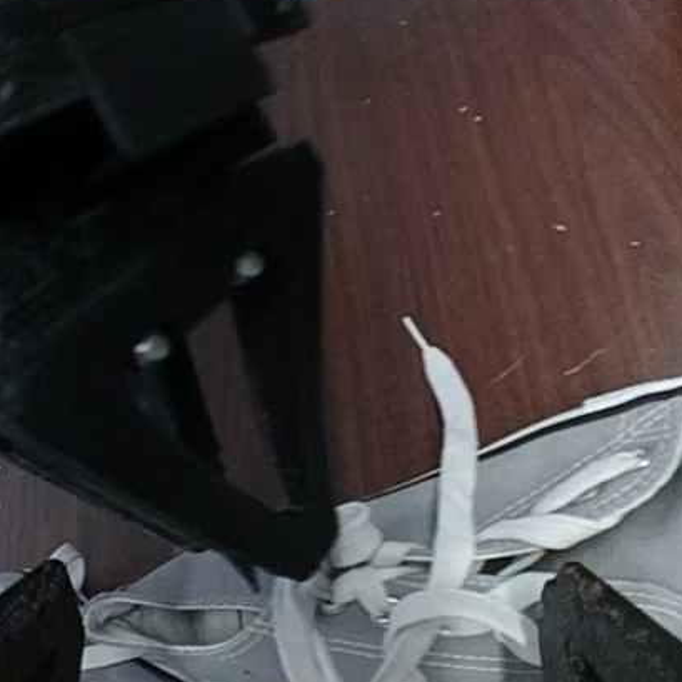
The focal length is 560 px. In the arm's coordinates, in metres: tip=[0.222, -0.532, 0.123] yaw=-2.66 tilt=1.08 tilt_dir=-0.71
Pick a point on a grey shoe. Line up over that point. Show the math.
Grey shoe: pixel (681, 486)
Where the gripper would land: (416, 602)
Error right in the picture: about 0.069 m
Error up in the picture: about 0.019 m
Picture right, in the arm's axes = (cos(yaw), sin(yaw)) = (cos(-2.66), sin(-2.66)) = (-0.886, -0.463)
Picture up, in the arm's axes = (-sin(yaw), cos(yaw)) = (0.463, -0.886)
Move = error right * picture right + error up * picture up = 0.069 * (-0.886, -0.463) + 0.019 * (0.463, -0.886) = (-0.052, -0.049) m
New position = tip + move = (0.222, -0.532) + (-0.052, -0.049) = (0.170, -0.581) m
Distance to move = sqrt((-0.052)^2 + (-0.049)^2) = 0.071 m
Lined up before the move (within 0.02 m)? 0.071 >= 0.02, so no
